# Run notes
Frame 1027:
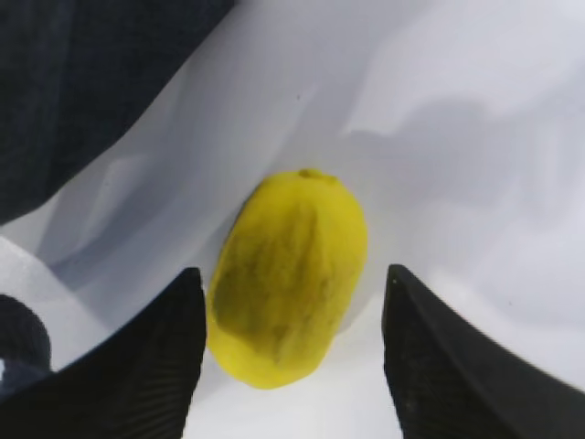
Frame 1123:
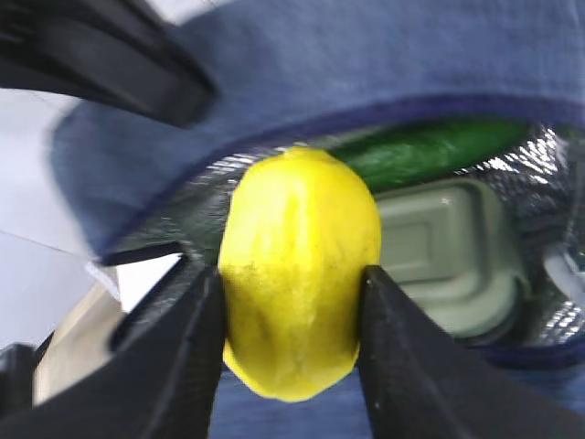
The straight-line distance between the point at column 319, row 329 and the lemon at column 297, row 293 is 1.1 cm.
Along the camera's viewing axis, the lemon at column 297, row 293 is 10.4 cm out.
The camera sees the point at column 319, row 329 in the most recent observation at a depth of 10.6 cm.
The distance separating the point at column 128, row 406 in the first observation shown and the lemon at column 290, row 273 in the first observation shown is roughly 5.7 cm.
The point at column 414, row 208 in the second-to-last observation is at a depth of 15.7 cm.
